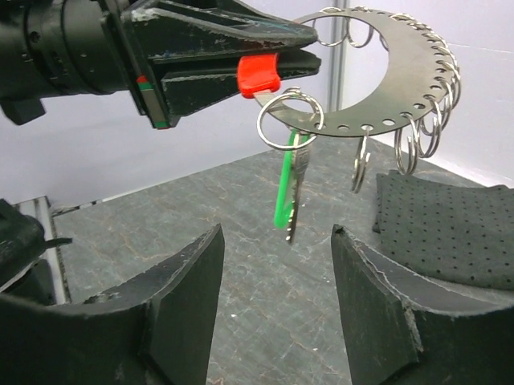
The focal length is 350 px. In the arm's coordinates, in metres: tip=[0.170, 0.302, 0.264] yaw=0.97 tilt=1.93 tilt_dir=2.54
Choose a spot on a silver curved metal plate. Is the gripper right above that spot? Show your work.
Silver curved metal plate: at (409, 83)
Where the gripper would land: (277, 232)
Gap right in the picture ≈ 0.053 m
Gap up in the picture ≈ 0.017 m
Picture right, in the arm's axes = (cos(yaw), sin(yaw)) = (cos(0.97), sin(0.97)) = (0.565, 0.825)
Picture up, in the arm's axes = (-sin(yaw), cos(yaw)) = (-0.825, 0.565)
Move = gap right * picture right + gap up * picture up = 0.053 * (0.565, 0.825) + 0.017 * (-0.825, 0.565) = (0.016, 0.053) m
New position = tip + move = (0.170, 0.302) + (0.016, 0.053) = (0.186, 0.355) m
Distance to move = sqrt(0.016^2 + 0.053^2) = 0.055 m
Lined up (within 0.02 m)? 0.055 >= 0.02, so no
